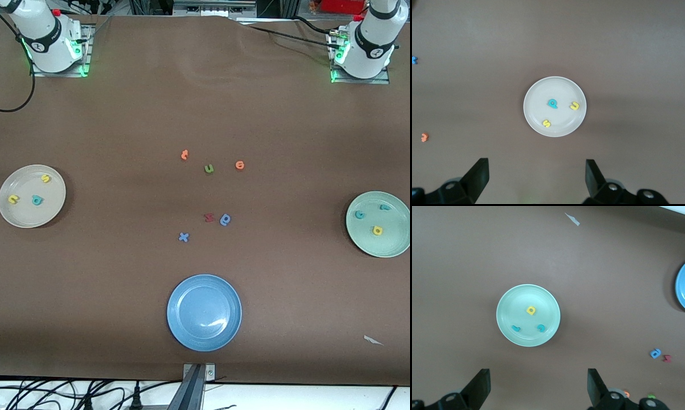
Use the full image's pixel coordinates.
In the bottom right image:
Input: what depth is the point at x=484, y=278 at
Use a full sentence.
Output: The camera's distance to the point at x=484, y=278 comes out to 20.3 inches.
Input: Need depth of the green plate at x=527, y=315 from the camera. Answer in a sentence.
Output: The picture puts the green plate at x=527, y=315 at a depth of 20.8 inches.
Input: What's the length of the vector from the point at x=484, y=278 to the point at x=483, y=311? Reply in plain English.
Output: Straight-line distance, the point at x=484, y=278 to the point at x=483, y=311: 4.2 inches.
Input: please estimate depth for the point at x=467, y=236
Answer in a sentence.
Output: As far as I can tell, the point at x=467, y=236 is 19.4 inches from the camera.
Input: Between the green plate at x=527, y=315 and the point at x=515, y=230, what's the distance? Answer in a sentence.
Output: The direct distance between the green plate at x=527, y=315 and the point at x=515, y=230 works out to 10.3 inches.
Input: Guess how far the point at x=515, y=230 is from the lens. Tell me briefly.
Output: The point at x=515, y=230 sits 19.4 inches from the camera.
